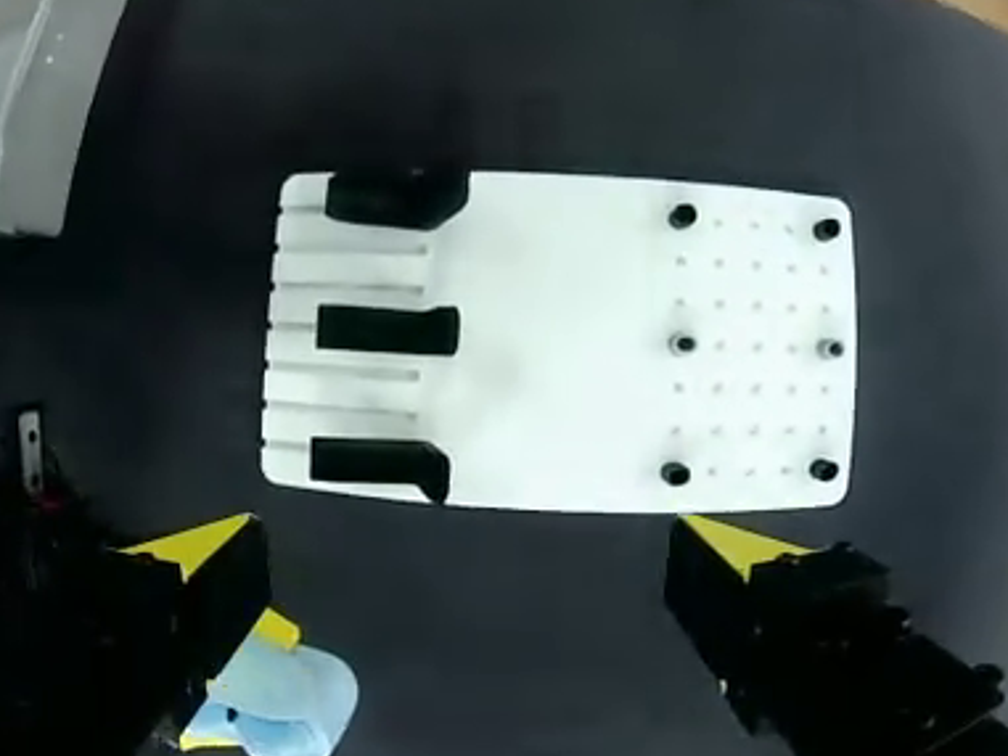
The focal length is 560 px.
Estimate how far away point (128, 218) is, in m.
0.288
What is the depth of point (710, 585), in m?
0.084
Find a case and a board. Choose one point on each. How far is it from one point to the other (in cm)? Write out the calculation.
Case: at (284, 709), depth: about 9.6 cm
Board: at (575, 347), depth: about 25.2 cm
Difference across the image: about 11.3 cm
Depth difference = 25.2 - 9.6 = 15.6 cm
Distance = sqrt(difference across the image^2 + depth difference^2) = sqrt(11.3^2 + 15.6^2) = 19.3 cm
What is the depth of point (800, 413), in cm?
24.0
